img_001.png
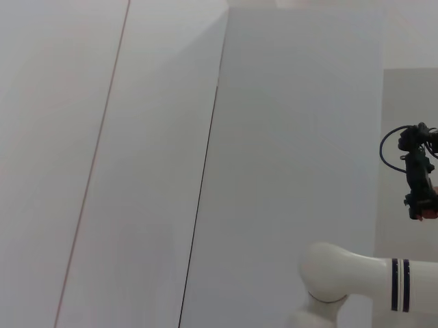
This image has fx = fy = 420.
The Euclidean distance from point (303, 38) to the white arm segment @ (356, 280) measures 66.2 cm.
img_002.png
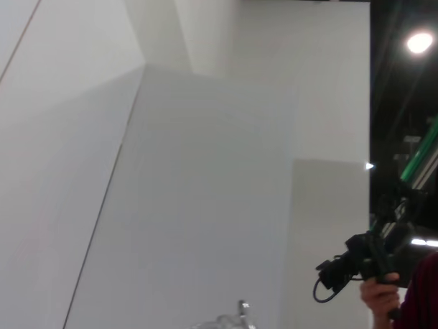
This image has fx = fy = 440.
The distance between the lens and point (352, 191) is 206.9 cm.
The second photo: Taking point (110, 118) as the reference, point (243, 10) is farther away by 171.5 cm.
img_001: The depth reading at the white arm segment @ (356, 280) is 60.3 cm.
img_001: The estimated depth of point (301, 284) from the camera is 89.1 cm.
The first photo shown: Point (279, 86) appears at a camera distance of 103.3 cm.
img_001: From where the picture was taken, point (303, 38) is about 105.3 cm away.
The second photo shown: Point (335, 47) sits 248.9 cm from the camera.
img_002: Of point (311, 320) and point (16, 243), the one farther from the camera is point (311, 320).
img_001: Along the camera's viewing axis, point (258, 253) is 93.2 cm out.
